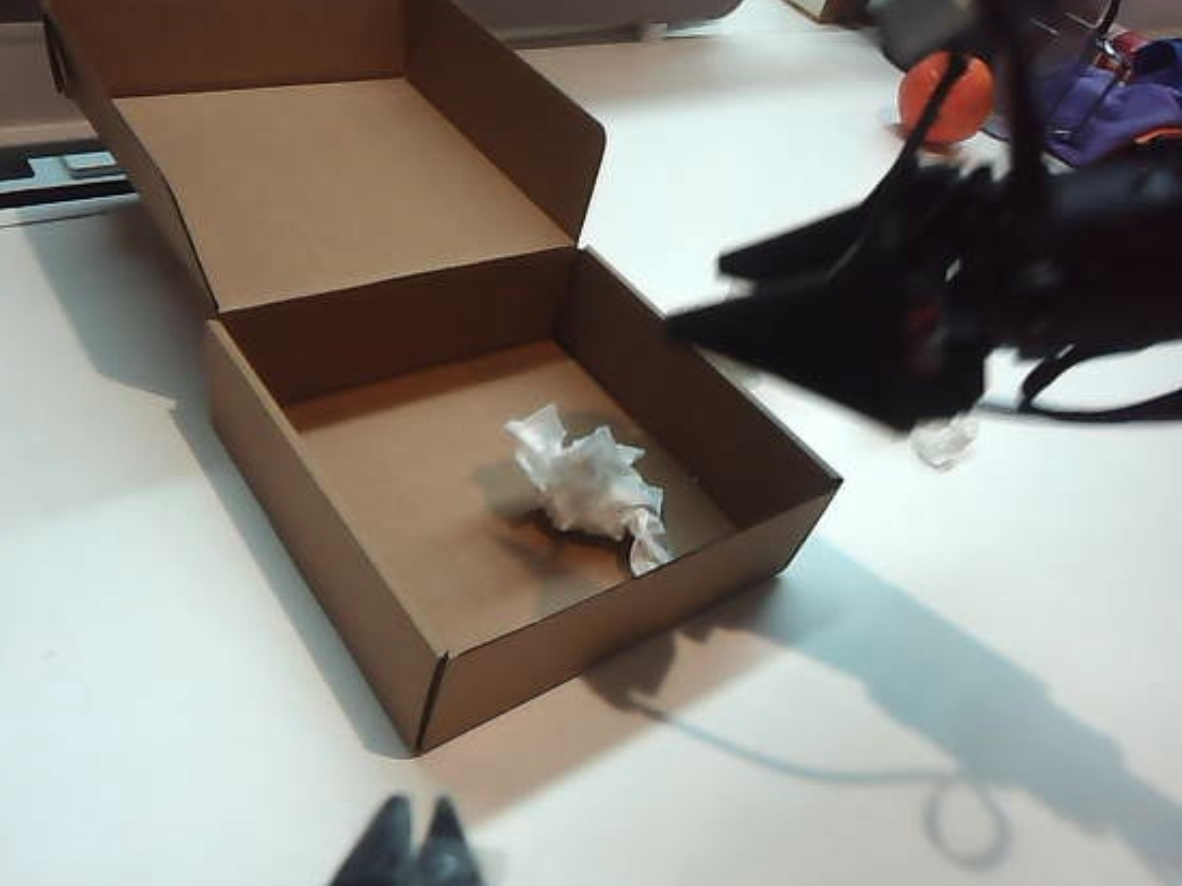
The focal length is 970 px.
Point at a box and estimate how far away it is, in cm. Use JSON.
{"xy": [370, 183], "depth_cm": 50.3}
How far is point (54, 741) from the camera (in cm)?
32.5
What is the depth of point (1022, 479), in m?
0.548
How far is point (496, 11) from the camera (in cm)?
76.2
